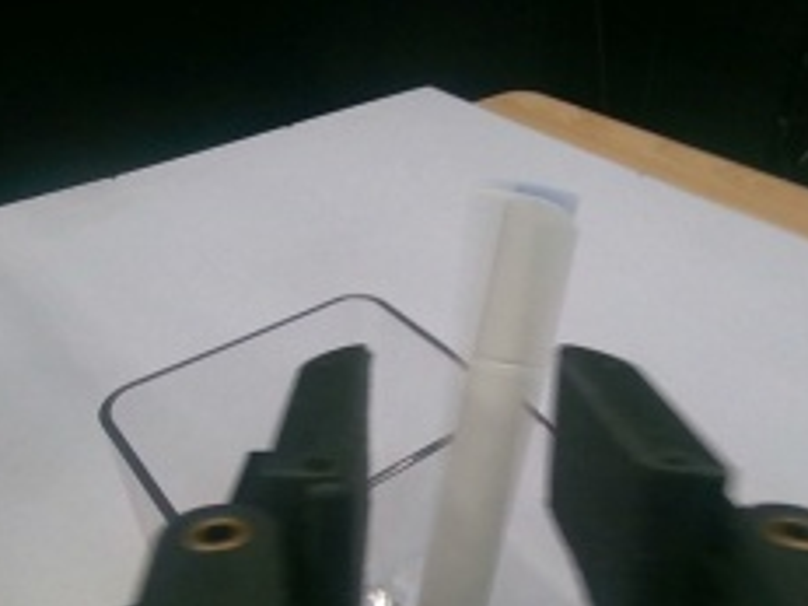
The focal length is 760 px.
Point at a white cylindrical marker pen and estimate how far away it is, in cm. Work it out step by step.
Position in the image: (494, 467)
Edges: (441, 483), (513, 498)
Span in pixels = √((513 - 441)² + (498 - 483)²) = 74 px
Real span ≈ 1.1 cm
Distance = focal length × real span / span in pixels = 760 × 1.1 / 74 = 11.3 cm
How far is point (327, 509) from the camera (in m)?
0.07
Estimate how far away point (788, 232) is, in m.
0.39
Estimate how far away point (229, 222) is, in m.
0.41
